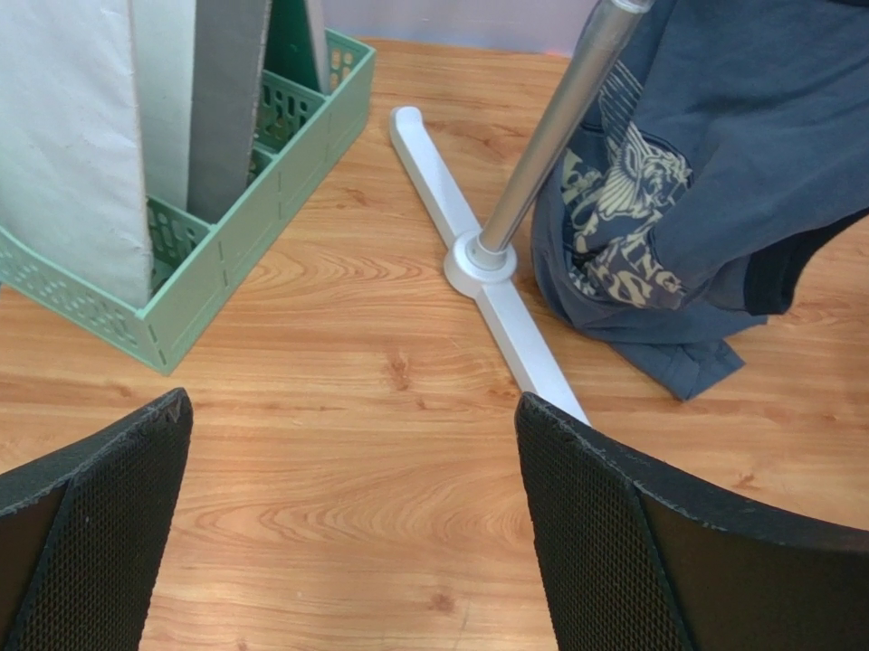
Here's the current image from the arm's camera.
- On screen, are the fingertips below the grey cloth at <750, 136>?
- Yes.
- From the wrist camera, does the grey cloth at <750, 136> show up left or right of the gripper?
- Right.
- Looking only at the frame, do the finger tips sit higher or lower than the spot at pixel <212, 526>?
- Higher.
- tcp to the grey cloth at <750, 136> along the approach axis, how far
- 18.4 centimetres.
